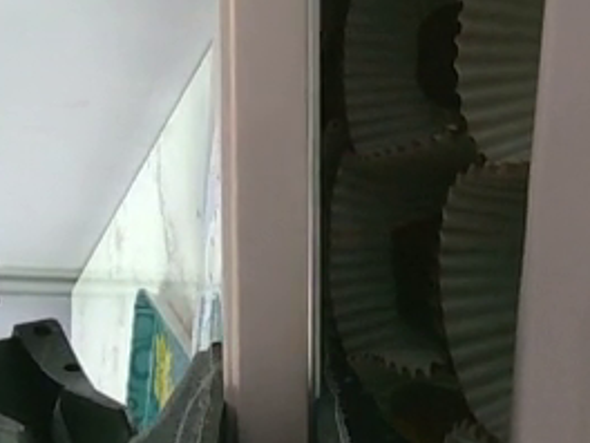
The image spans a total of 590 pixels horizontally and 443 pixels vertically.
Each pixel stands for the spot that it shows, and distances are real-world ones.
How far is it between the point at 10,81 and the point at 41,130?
85mm

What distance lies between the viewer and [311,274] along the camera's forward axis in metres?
0.109

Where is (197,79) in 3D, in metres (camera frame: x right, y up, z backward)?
(-0.060, 0.087, -0.538)

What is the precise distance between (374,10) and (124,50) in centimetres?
36.8

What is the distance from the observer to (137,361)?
23.75 inches

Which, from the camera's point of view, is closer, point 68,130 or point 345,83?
point 345,83

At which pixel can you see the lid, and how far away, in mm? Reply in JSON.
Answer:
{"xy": [264, 45], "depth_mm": 106}

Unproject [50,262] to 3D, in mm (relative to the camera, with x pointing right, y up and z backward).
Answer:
(-296, -50, -1051)

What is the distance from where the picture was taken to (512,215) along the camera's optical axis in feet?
0.597

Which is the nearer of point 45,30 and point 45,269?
point 45,30

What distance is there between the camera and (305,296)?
109 millimetres

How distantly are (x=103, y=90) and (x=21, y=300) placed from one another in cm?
54.5

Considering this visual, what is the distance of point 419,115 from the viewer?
0.234 meters

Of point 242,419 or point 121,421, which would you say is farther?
point 121,421

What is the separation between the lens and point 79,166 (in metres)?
0.760

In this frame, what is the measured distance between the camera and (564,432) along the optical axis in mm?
124

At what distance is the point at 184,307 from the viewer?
0.538 meters

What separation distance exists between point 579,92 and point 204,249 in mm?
391
